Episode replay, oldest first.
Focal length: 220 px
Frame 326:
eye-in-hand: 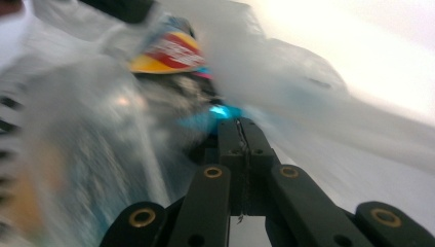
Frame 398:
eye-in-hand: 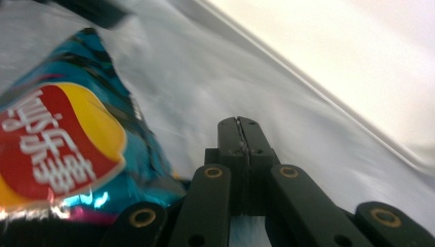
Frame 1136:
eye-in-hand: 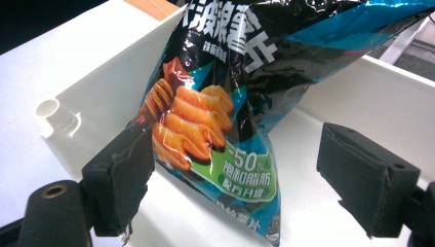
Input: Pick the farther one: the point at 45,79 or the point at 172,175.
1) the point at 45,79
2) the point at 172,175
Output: 1) the point at 45,79
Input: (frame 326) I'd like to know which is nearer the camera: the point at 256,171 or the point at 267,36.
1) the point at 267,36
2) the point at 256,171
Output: 2) the point at 256,171
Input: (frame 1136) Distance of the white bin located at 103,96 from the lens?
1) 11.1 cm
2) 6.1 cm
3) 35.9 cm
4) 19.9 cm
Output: 4) 19.9 cm
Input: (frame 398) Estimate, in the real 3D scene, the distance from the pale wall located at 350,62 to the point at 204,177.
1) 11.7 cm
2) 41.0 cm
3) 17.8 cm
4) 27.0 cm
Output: 3) 17.8 cm
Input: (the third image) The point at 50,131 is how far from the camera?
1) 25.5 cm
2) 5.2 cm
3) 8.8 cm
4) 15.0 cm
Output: 4) 15.0 cm
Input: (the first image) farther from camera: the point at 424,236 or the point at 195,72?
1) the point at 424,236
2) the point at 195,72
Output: 2) the point at 195,72
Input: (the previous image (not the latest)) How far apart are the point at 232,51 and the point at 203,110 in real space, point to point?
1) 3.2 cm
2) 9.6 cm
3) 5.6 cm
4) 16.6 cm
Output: 3) 5.6 cm
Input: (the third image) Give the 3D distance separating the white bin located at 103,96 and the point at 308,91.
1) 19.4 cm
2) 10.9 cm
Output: 1) 19.4 cm
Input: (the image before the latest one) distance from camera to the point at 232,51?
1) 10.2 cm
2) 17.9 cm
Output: 2) 17.9 cm
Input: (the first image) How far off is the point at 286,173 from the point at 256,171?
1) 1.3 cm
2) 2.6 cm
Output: 1) 1.3 cm
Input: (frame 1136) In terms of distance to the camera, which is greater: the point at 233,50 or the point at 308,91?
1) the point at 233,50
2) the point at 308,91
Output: 2) the point at 308,91
